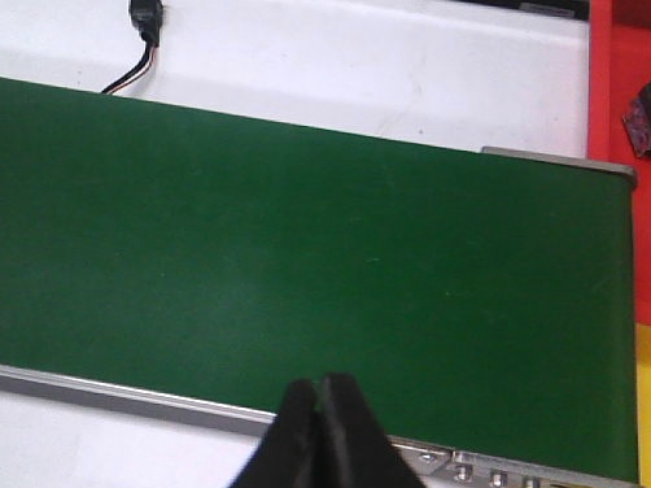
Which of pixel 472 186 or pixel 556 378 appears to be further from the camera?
pixel 472 186

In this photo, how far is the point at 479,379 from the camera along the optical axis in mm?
278

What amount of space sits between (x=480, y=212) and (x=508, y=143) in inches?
4.71

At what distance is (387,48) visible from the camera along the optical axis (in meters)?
0.45

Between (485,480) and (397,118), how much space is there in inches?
9.29

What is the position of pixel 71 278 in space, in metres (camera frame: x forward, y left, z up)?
(0.294, 0.117, -0.016)

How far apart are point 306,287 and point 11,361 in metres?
0.13

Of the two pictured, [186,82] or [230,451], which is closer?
[230,451]

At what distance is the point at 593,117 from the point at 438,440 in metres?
0.23

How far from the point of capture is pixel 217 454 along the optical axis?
12.97 inches

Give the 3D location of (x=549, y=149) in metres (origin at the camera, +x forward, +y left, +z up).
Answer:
(0.413, -0.143, 0.060)

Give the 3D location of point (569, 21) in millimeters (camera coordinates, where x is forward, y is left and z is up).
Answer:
(459, -172, 157)

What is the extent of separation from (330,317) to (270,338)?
29 millimetres

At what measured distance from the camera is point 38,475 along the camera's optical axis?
0.32 meters

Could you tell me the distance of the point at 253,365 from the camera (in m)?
0.28

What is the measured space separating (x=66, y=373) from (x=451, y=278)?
0.18 m

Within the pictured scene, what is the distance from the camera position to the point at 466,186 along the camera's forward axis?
1.048 ft

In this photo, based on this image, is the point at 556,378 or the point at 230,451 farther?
the point at 230,451

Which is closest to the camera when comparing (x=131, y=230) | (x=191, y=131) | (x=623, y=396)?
(x=623, y=396)

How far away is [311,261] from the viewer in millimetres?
301

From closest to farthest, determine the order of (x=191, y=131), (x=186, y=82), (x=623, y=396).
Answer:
(x=623, y=396) < (x=191, y=131) < (x=186, y=82)

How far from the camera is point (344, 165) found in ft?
1.06

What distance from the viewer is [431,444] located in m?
0.27
